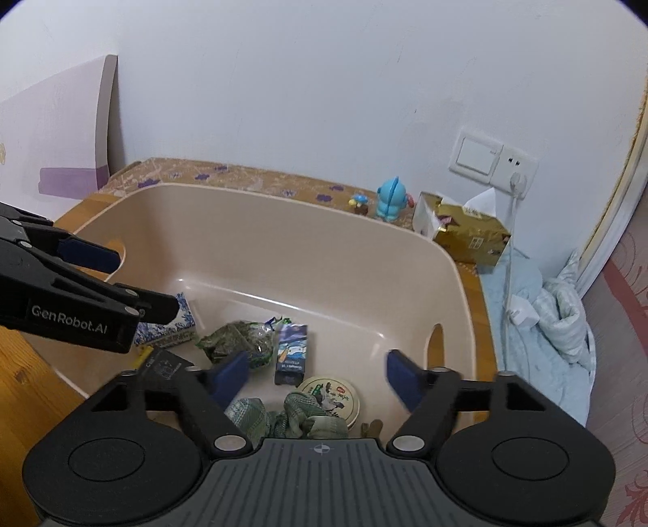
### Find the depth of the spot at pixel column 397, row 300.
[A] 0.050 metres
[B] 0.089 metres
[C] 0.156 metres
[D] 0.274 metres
D

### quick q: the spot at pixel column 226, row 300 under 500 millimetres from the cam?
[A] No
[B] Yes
B

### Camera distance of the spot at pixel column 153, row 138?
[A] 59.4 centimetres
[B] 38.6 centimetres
A

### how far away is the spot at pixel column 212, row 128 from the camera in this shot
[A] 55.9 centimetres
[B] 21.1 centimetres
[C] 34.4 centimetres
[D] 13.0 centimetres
A

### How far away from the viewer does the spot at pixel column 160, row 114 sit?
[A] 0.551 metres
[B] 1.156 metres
A

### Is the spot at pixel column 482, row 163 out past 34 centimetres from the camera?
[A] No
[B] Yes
B

